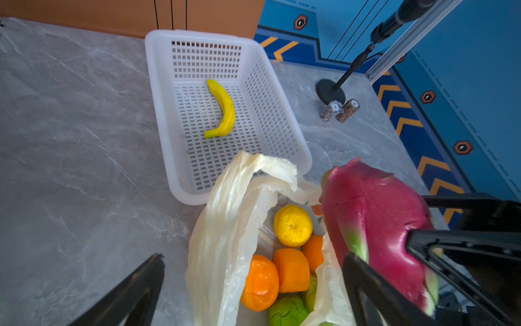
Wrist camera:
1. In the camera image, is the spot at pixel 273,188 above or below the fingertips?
Above.
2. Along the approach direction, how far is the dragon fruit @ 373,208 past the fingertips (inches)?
Approx. 2 inches.
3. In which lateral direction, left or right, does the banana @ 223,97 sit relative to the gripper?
Left.
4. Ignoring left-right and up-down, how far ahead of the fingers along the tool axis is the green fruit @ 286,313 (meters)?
Approx. 0.09 meters.
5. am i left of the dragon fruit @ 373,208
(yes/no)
Yes.
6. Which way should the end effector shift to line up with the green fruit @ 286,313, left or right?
Right.
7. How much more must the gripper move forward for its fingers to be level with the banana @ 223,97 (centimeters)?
Approx. 39 centimeters.
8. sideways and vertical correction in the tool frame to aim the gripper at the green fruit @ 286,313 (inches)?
2 inches right, then 9 inches down.
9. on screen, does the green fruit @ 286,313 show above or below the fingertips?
Below.
